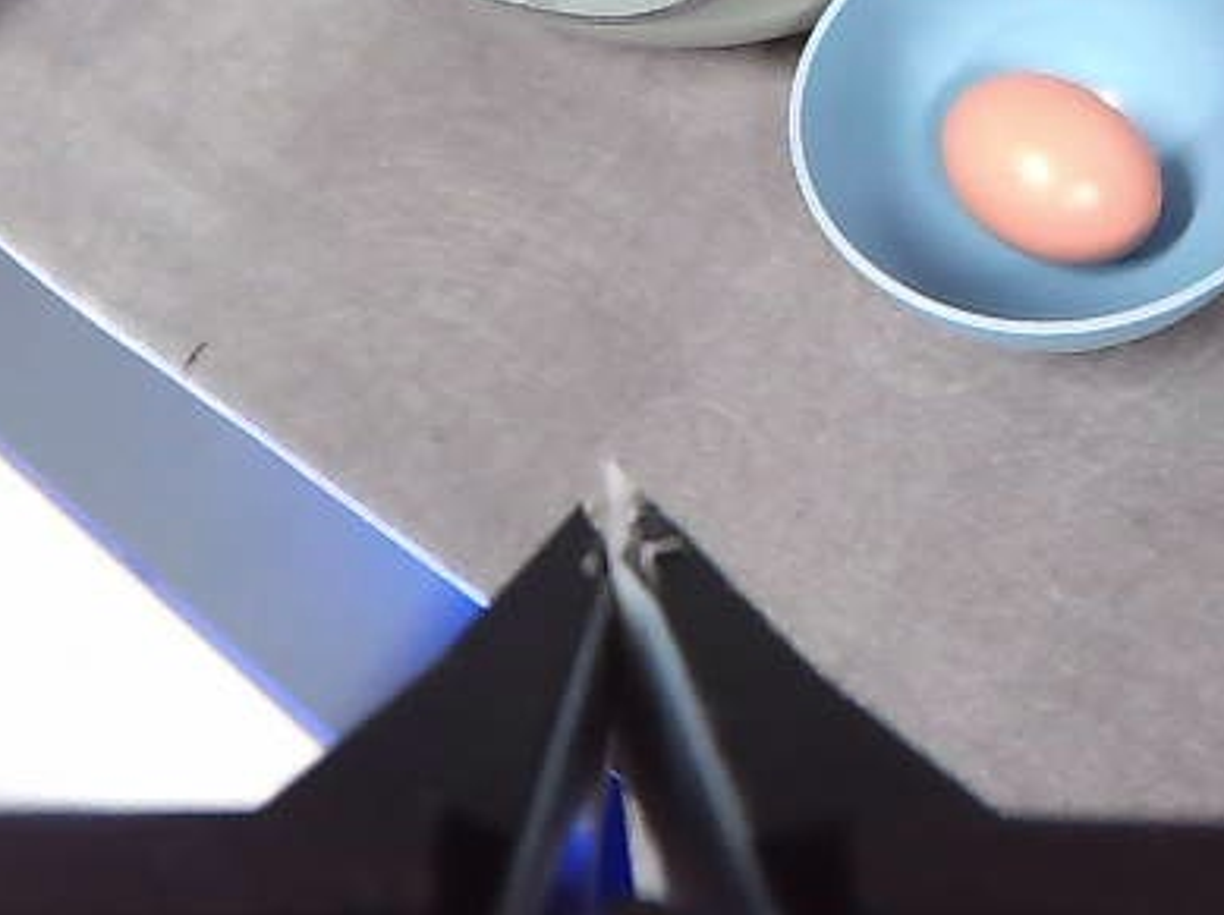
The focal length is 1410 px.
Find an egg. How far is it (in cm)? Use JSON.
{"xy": [1052, 171], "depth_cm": 34.5}
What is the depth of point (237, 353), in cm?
43.2
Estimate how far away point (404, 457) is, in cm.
40.1
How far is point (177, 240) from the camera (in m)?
0.458
